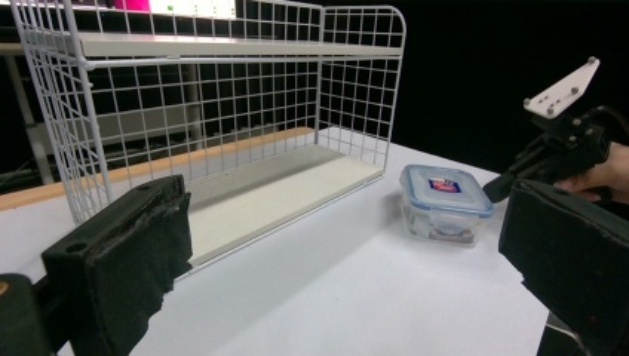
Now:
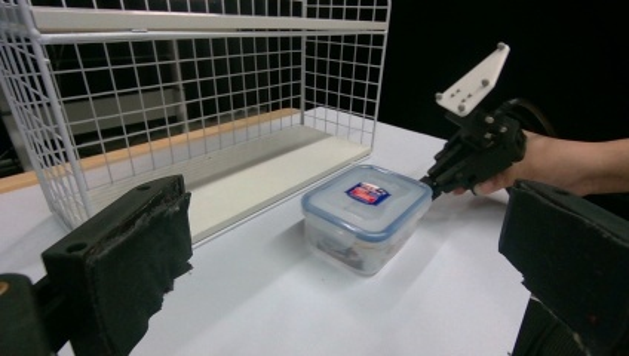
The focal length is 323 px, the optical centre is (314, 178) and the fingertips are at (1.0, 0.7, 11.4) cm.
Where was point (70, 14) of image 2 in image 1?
[113, 43]
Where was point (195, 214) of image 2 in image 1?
[210, 230]
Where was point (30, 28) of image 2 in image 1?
[78, 56]
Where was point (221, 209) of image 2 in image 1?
[237, 226]
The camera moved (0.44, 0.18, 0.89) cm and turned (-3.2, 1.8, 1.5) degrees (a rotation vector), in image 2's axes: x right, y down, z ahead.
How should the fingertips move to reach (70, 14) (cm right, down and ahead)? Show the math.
Same point in image 1: (113, 43)
Lens distortion: small
Without the rotation = (113, 43) rotated by (3.2, -1.8, -1.5) degrees = (89, 24)
Disparity in x = 89 − 70 = 19 px
Pixels from centre = 89 − 314 = -225 px
Depth = (focal length × move right − pixels from centre × move ahead) / disparity = (323 × 0.44 − (-225) × 0.89) / 19 = (142.12 − (-200.25)) / 19 = 342.37 / 19 = 18.0 cm
Right of the camera ≈ -13.8 cm
Down from the camera ≈ -9.3 cm
Offset = (right, down, depth) − fingertips = (-13.8, -9.3, 18.0) − (1.0, 0.7, 11.4) = (-14.8, -10.0, 6.6) cm
Between the fingers? no
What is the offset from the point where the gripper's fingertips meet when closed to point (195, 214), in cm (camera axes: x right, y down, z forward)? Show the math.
Same point in image 1: (210, 230)
Lens distortion: small
Without the rotation = (210, 230) rotated by (3.2, -1.8, -1.5) degrees = (201, 215)
Disparity in x = 201 − 195 = 6 px, too small to triangulate
Depth ≈ 33.5 cm
Right of the camera ≈ -12.5 cm
Down from the camera ≈ 3.8 cm
Offset = (right, down, depth) − fingertips = (-12.5, 3.8, 33.5) − (1.0, 0.7, 11.4) = (-13.5, 3.1, 22.1) cm
Between the fingers? no
